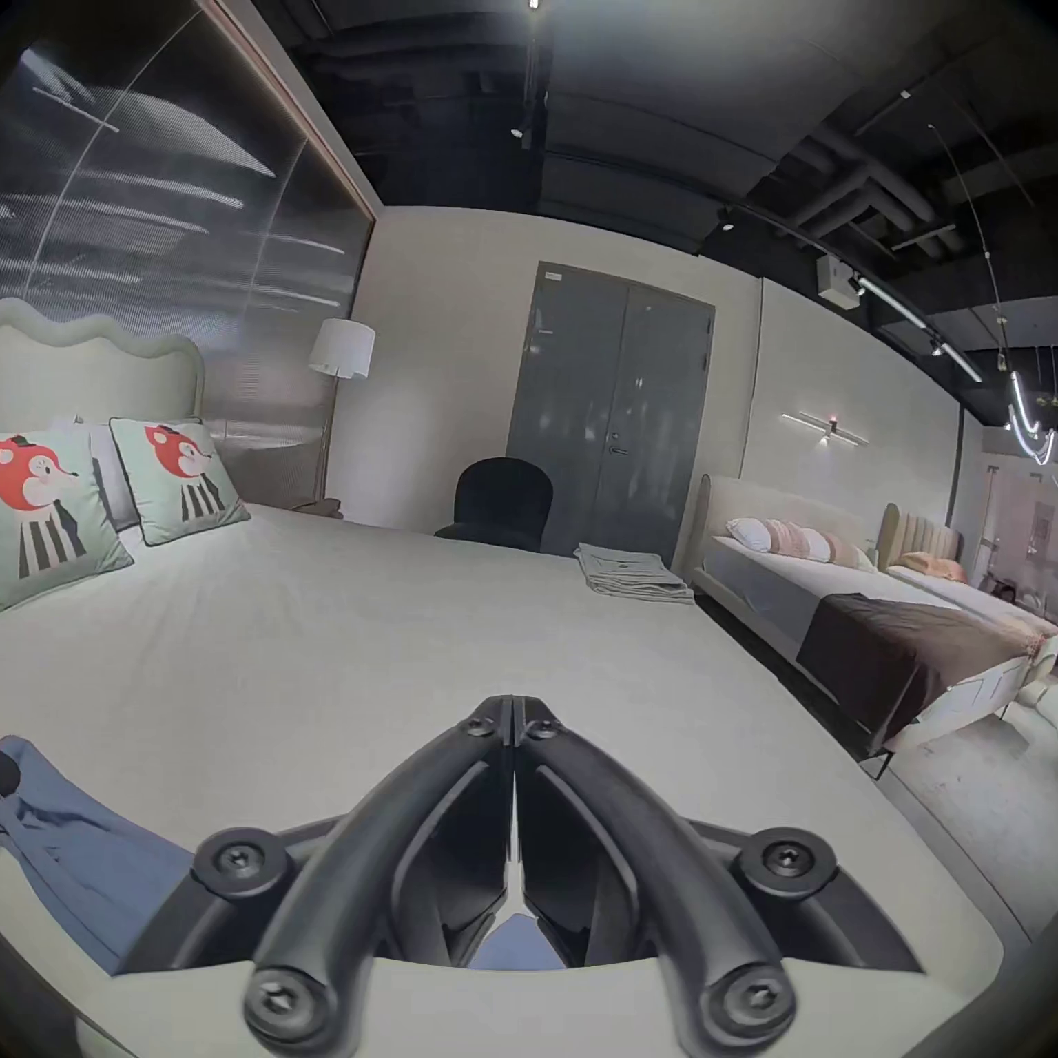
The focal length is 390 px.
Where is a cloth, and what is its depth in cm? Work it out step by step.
Position in the image: (631, 574)
Edge pixels: (580, 566), (684, 582)
Apparent size = √((684 − 580)² + (582 − 566)²) = 105 px
Actual size ≈ 30.5 cm
Distance = focal length × actual size / apparent size = 390 × 30.5 / 105 = 113.3 cm
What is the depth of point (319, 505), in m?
1.81
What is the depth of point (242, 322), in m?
1.43
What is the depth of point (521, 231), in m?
2.42
